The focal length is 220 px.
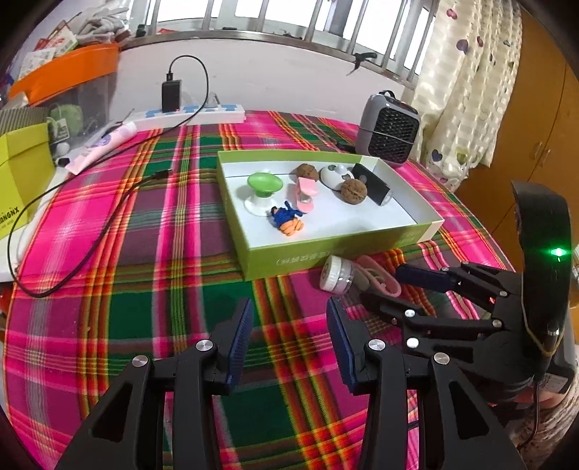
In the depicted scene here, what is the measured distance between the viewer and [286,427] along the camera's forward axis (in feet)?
0.320

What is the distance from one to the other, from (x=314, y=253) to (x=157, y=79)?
1.905ft

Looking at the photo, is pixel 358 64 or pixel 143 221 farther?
pixel 358 64

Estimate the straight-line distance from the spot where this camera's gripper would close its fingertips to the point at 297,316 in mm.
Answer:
25

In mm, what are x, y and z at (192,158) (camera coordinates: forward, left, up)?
(264, 130, 117)

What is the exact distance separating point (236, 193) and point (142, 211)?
101 mm

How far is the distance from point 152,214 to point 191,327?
12.0cm

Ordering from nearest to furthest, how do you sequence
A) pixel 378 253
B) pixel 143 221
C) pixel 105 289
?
pixel 105 289
pixel 143 221
pixel 378 253

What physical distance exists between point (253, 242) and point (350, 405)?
0.475 feet

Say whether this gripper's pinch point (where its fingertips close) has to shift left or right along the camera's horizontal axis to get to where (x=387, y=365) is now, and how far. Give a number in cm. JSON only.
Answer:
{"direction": "right", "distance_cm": 3.4}

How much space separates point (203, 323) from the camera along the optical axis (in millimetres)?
132

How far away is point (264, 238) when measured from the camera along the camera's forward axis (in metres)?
0.191

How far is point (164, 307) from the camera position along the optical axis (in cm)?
13.2

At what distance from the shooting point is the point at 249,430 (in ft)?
0.304

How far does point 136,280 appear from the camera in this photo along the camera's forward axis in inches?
5.47

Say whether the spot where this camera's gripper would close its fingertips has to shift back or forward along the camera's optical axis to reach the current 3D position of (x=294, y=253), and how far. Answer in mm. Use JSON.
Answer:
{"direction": "forward", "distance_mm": 20}

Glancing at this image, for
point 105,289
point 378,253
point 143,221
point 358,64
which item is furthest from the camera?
point 358,64

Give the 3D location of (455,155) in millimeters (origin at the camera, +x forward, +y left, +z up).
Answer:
(649, -657, 357)

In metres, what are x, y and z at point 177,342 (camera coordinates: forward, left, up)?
(0.119, 0.071, -0.061)

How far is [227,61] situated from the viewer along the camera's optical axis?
0.399 m

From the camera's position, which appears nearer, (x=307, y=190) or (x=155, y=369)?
(x=155, y=369)

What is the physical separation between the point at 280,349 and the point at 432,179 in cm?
50.6

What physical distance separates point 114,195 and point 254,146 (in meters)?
0.214

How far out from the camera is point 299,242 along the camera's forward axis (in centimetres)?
14.5

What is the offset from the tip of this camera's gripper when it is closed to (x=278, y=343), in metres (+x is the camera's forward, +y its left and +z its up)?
(0.004, 0.007, -0.029)

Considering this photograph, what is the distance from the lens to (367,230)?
231 mm

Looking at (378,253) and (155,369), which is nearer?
(155,369)
